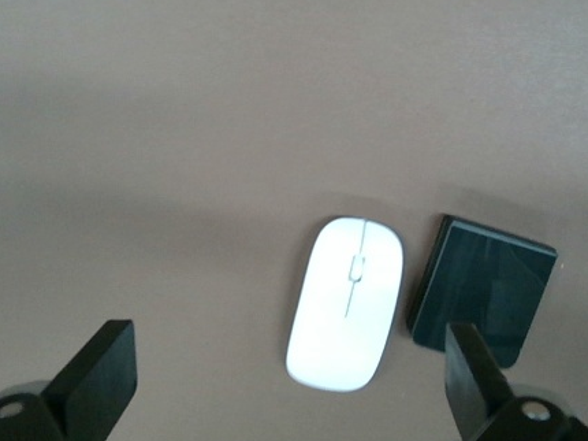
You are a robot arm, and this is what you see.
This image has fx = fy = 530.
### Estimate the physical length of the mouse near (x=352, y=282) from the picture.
I'd put the mouse near (x=352, y=282) at 10.7 cm.

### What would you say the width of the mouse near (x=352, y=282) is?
That'd be about 5.6 cm.

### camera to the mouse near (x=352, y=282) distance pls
31.2 cm, roughly.

